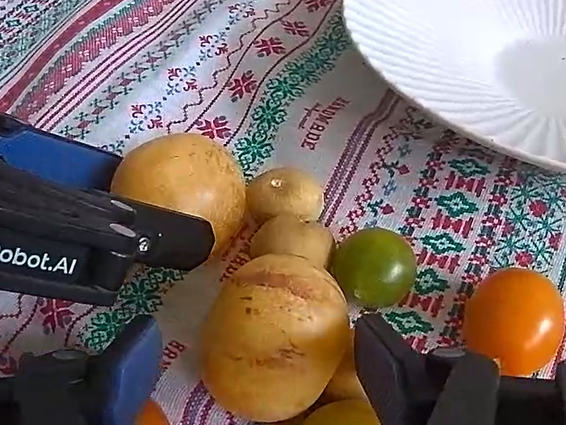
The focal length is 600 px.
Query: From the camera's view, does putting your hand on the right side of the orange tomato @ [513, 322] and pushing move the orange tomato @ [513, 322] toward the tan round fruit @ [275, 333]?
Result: Yes.
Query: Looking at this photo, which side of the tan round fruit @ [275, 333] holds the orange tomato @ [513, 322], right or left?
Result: Right.
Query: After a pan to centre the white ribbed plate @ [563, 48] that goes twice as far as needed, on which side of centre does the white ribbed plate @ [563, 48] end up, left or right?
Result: Left.
